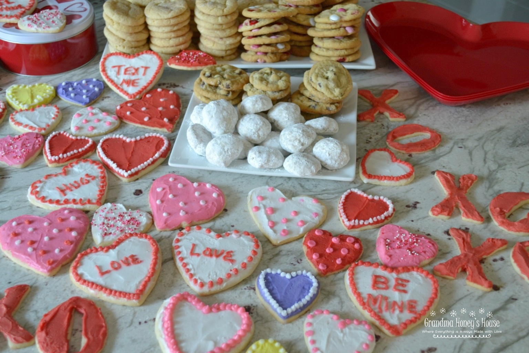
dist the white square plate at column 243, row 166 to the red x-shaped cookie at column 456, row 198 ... 23.4 cm.
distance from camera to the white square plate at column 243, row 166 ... 81.5 cm.
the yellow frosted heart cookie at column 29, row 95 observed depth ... 92.0 cm.
